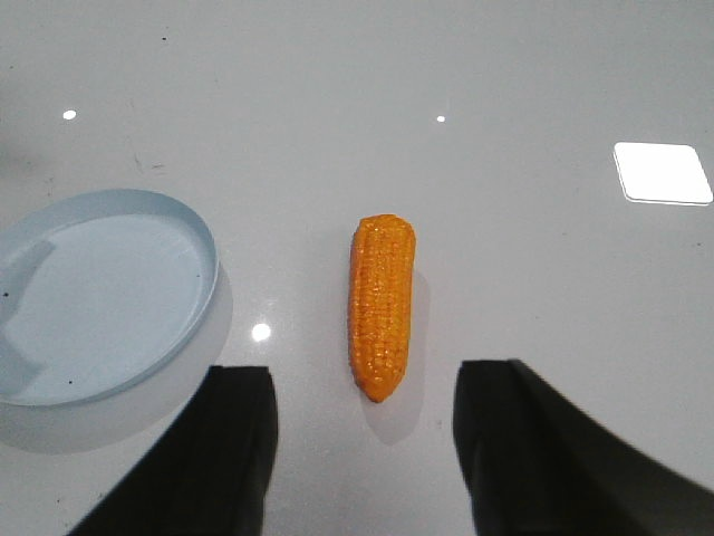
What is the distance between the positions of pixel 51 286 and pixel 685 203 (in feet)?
1.62

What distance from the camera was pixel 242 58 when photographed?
59.9cm

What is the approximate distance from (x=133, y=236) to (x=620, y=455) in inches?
16.66

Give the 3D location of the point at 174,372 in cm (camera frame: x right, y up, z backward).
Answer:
(-11.8, -7.7, -36.5)

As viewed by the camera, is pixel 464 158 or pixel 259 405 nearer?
pixel 259 405

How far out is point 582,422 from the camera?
88mm

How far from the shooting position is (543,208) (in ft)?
1.46

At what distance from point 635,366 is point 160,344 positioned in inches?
12.39

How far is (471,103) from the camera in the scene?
0.54 m

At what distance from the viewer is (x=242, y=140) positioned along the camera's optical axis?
51.2 centimetres

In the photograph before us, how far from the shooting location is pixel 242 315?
0.39 m

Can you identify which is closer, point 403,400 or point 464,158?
point 403,400

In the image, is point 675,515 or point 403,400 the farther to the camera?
point 403,400

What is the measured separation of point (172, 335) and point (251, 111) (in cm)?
25.3

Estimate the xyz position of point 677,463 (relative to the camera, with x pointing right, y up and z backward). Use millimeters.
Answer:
(187, -120, -318)

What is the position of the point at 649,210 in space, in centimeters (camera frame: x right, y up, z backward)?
(23.5, 3.5, -44.0)

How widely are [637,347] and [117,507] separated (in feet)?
1.19

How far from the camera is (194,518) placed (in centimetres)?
7.3

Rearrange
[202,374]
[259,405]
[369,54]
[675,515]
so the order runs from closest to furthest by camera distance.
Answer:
[675,515] < [259,405] < [202,374] < [369,54]

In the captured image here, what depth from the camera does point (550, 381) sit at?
1.154ft

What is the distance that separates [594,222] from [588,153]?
0.08 metres

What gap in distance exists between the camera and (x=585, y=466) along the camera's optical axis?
77 mm

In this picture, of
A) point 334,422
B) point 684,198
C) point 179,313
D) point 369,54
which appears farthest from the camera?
point 369,54
